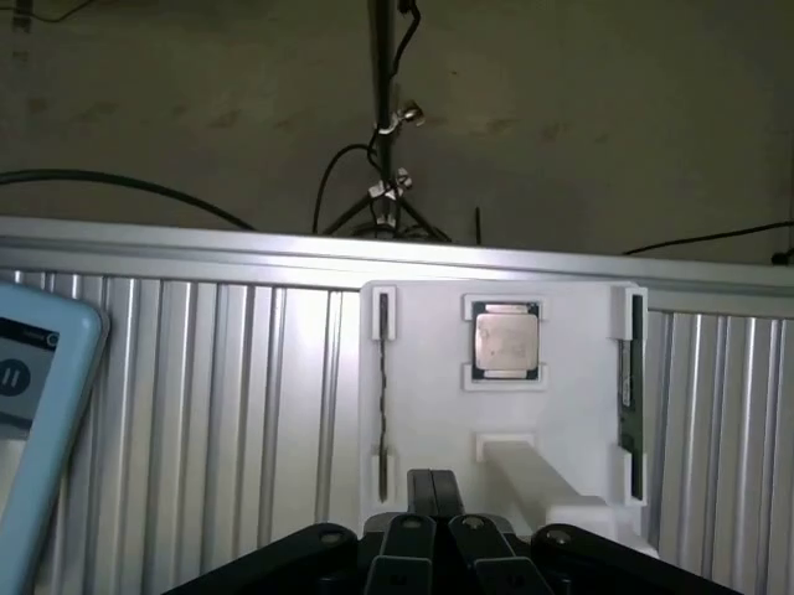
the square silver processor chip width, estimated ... 4.2 centimetres
